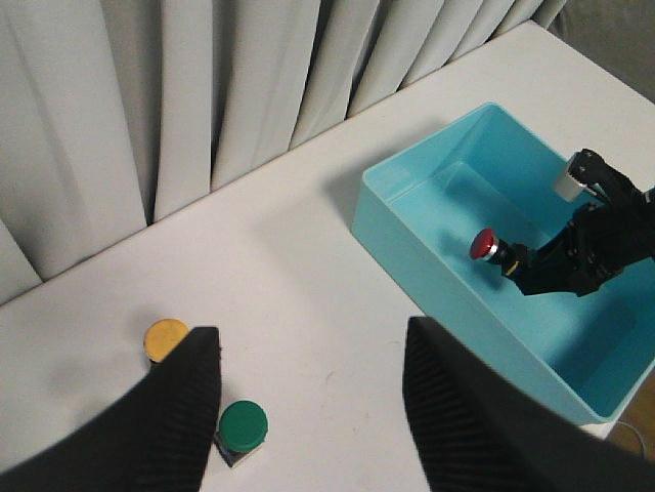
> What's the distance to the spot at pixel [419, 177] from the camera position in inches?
about 25.7 inches
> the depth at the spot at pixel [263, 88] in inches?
about 19.3 inches
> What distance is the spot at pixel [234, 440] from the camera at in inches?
about 15.6 inches
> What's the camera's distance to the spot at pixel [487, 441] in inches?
about 2.9 inches
